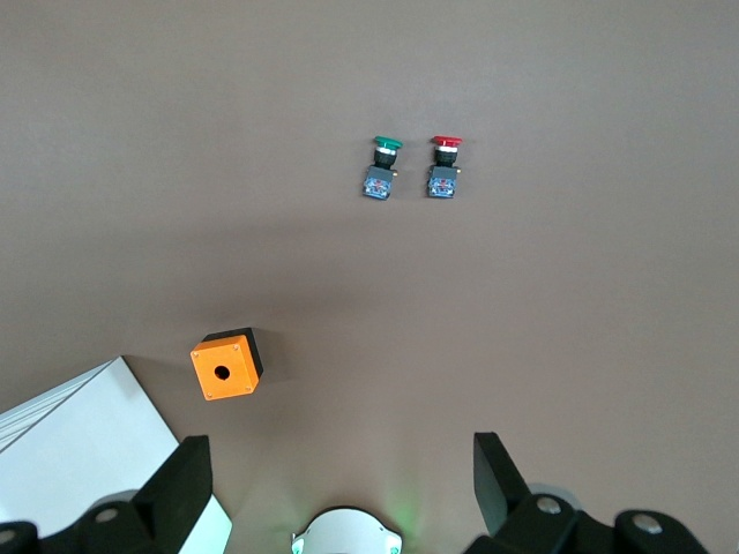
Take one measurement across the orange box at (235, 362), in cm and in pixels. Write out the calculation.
Physical size ≈ 8.7 cm
Edge pixels: (196, 373), (258, 356)
Apparent size = √((258 − 196)² + (373 − 356)²) = 64 px
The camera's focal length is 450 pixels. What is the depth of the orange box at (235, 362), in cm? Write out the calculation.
Depth = focal length × physical size ÷ apparent size = 450 × 8.7 ÷ 64 = 61.2 cm
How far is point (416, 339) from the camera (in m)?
0.680
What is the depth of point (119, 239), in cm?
64.4
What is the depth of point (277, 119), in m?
0.597
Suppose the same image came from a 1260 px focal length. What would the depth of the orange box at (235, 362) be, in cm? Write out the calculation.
Depth = focal length × physical size ÷ apparent size = 1260 × 8.7 ÷ 64 = 171.3 cm
